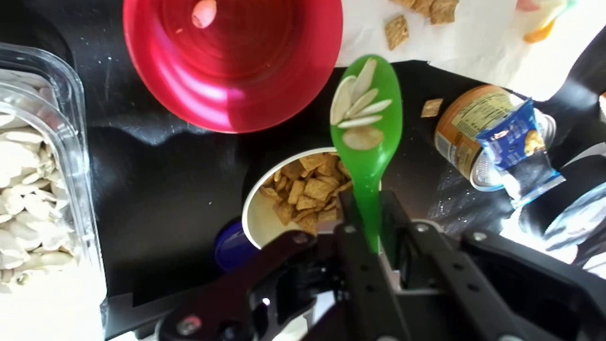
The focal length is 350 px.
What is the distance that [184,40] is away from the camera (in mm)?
227

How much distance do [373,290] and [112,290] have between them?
35.8cm

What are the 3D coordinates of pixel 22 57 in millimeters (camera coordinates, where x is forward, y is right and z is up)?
(203, -165, 68)

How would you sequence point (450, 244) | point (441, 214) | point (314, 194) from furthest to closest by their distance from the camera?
1. point (441, 214)
2. point (314, 194)
3. point (450, 244)

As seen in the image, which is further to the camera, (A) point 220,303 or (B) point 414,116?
(B) point 414,116

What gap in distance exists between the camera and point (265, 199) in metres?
0.31

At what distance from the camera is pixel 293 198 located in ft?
0.98

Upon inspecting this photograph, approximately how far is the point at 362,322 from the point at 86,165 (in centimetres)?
18.8

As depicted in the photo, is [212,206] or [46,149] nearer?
[46,149]

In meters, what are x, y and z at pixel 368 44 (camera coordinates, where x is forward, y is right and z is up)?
(0.268, 0.048, 0.099)

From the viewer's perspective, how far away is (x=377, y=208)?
154mm

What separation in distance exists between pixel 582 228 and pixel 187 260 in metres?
0.55

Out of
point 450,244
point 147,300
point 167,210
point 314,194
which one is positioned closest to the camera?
point 450,244

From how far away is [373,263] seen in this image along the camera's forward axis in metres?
0.10

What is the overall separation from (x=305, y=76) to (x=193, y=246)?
0.22 metres

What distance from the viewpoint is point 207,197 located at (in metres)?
0.33

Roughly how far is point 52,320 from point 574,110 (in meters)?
0.57

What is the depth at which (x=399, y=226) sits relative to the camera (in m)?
0.13

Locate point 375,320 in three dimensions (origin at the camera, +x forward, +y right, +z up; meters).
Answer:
(0.075, 0.015, -0.032)

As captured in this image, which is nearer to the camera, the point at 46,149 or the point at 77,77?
the point at 46,149

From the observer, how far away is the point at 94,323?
312mm

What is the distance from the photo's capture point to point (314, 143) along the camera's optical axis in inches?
10.18

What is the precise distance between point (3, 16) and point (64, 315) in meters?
0.22
